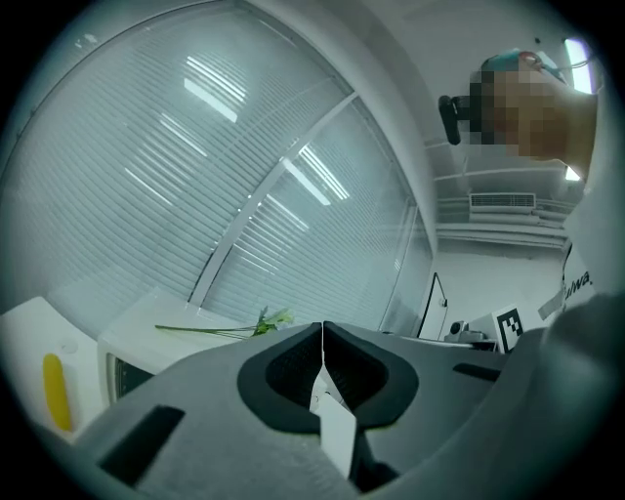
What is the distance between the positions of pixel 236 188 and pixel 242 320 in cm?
42.3

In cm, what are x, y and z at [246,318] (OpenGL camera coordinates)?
(-23.3, -22.8, -44.0)

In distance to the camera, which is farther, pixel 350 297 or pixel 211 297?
pixel 350 297

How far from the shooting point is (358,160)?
2.388ft

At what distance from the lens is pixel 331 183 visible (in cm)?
62.1

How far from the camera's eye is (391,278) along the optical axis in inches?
40.08

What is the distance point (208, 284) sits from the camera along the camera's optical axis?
36.8cm

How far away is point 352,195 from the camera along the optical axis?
0.70m

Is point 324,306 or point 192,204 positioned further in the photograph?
point 324,306

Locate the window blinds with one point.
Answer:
[195, 146]

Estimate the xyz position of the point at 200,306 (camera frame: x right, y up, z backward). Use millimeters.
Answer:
(-339, -162, -352)

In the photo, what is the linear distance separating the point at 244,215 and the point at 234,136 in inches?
10.68

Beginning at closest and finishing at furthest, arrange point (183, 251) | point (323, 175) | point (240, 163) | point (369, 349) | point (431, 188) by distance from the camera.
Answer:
1. point (369, 349)
2. point (183, 251)
3. point (240, 163)
4. point (323, 175)
5. point (431, 188)

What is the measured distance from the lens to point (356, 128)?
716 millimetres

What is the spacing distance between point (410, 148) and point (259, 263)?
175.6 cm

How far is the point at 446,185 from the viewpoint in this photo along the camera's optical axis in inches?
72.07

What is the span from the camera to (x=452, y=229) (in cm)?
188.8

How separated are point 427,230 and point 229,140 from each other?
1977 millimetres
